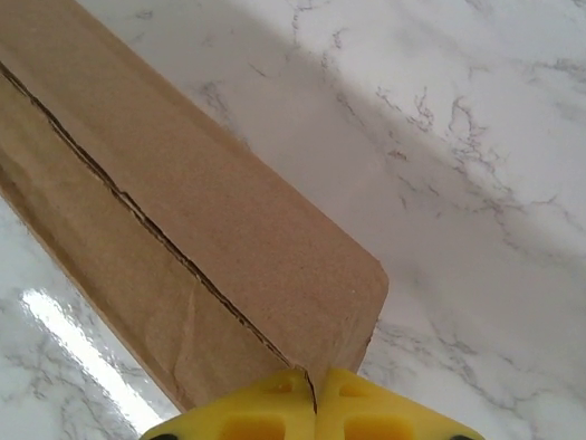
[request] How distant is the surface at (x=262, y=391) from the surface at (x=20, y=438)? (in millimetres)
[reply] Roughly 272 millimetres.
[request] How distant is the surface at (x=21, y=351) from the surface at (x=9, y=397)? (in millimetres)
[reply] Roughly 28 millimetres.
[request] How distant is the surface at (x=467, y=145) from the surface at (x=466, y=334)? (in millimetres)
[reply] Roughly 126 millimetres.
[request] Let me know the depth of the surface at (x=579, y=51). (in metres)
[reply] Roughly 0.305 metres.
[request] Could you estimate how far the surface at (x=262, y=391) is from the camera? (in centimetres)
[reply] Roughly 7.9 centimetres.
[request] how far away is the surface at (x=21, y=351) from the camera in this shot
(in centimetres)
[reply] Roughly 28.6 centimetres.
